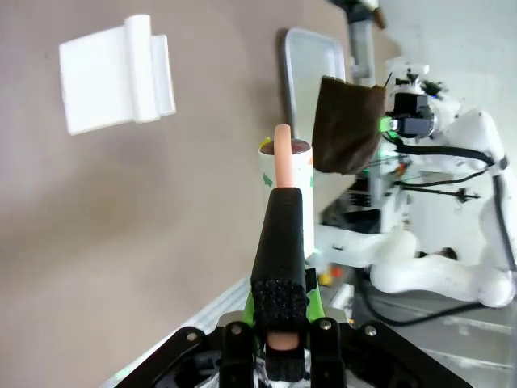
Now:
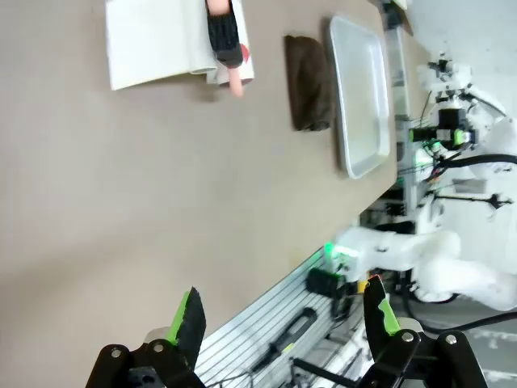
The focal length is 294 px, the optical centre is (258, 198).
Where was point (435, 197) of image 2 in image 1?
[402, 188]
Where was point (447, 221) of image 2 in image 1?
[414, 211]
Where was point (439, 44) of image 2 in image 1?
[412, 37]
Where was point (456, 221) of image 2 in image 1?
[423, 211]
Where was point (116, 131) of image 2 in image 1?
[75, 169]
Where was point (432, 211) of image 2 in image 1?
[399, 201]
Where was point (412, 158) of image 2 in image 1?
[377, 151]
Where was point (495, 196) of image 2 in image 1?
[462, 190]
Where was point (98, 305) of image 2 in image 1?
[71, 319]
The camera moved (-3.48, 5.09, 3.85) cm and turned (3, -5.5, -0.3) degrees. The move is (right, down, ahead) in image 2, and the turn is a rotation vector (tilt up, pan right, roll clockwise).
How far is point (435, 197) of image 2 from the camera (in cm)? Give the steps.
In image 1: (402, 188)
Lens distortion: too large to triangulate
Depth ≈ 217.1 cm
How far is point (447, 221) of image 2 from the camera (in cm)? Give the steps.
In image 1: (414, 211)
Lens distortion: too large to triangulate
Depth ≈ 315.3 cm
